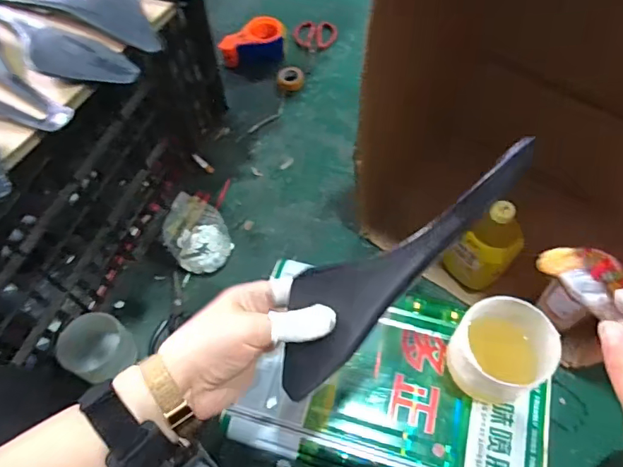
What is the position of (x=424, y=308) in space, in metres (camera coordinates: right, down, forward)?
(0.144, 0.096, 0.617)

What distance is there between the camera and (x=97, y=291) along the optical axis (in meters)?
0.851

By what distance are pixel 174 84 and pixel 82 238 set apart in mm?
322

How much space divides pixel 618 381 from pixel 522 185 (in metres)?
0.670

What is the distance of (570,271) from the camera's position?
36.2 cm

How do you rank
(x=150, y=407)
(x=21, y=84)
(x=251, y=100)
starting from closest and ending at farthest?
(x=150, y=407) < (x=21, y=84) < (x=251, y=100)

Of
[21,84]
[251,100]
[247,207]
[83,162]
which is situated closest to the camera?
[21,84]

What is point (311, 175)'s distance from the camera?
3.381 ft

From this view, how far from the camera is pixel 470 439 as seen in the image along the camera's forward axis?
0.524 m

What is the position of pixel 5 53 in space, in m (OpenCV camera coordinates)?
(-0.298, -0.176, 0.468)

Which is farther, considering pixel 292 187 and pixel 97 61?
pixel 292 187

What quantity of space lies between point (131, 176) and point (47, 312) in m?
0.254

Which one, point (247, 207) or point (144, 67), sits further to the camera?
point (247, 207)

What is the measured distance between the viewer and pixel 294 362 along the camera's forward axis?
34.7 cm

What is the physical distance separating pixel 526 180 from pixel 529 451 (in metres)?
0.517

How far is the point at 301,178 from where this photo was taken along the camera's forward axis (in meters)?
1.025

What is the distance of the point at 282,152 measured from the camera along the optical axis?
1.023m

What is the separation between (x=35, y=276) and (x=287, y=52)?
30.75 inches

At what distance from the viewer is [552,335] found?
0.478 m

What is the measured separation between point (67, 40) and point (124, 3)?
74 millimetres

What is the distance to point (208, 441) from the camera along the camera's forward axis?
72.1 cm

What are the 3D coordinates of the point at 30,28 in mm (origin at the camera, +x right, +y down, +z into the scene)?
(-283, -206, 484)

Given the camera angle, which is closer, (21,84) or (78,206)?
(21,84)
